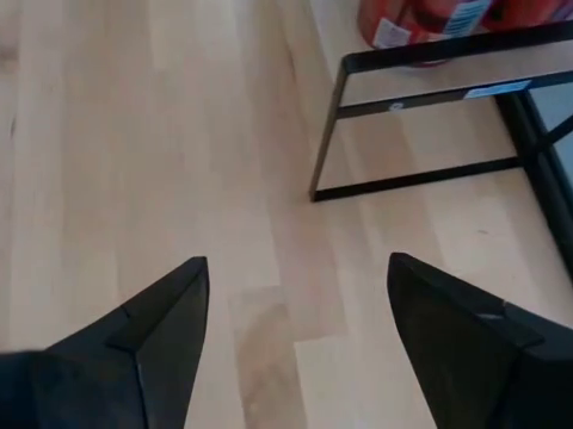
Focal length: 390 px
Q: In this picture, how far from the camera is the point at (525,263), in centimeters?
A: 35.1 centimeters
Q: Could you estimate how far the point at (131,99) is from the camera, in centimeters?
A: 38.6 centimeters
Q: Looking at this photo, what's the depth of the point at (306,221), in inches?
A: 13.9 inches
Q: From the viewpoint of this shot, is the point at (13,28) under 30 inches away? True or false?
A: true
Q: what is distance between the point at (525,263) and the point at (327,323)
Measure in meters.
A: 0.181 meters
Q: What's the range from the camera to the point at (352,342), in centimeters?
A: 32.4 centimeters
